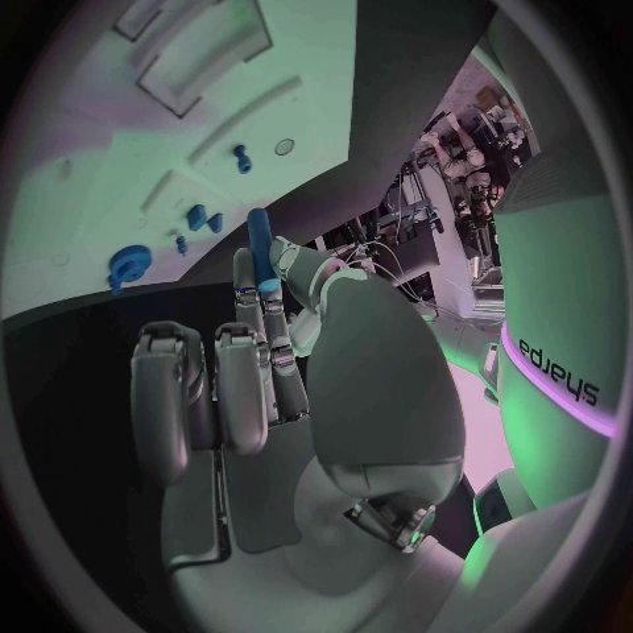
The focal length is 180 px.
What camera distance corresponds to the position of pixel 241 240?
34.5cm

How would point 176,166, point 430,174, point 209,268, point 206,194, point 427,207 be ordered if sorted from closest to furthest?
point 176,166, point 206,194, point 209,268, point 427,207, point 430,174

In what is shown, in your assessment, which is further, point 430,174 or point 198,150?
point 430,174

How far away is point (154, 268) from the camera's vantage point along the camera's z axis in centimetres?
22.0

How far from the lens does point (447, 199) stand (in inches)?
86.35

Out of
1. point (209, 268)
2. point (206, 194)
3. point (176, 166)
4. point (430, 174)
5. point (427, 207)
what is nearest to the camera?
point (176, 166)

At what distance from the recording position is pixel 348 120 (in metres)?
0.155

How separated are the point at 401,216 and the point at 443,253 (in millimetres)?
1918

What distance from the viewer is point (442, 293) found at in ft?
8.559

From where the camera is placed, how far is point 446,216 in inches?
89.77

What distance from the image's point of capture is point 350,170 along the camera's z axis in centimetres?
28.2

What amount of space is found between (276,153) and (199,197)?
3.59 inches

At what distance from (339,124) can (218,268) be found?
0.381 metres

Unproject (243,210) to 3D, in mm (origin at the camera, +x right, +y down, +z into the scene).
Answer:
(-101, -125, 237)

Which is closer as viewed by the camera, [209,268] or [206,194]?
[206,194]

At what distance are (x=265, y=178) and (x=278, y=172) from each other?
18mm

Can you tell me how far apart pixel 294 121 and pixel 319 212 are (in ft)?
1.004

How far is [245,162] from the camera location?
12.9cm

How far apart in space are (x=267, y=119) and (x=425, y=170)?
129.50 inches

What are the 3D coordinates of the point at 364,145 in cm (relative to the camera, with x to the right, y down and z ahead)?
(8.3, -21.1, 22.2)

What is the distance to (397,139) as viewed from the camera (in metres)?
0.224

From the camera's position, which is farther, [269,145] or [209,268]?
[209,268]

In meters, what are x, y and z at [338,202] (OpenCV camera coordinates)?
(0.069, -0.230, 0.416)
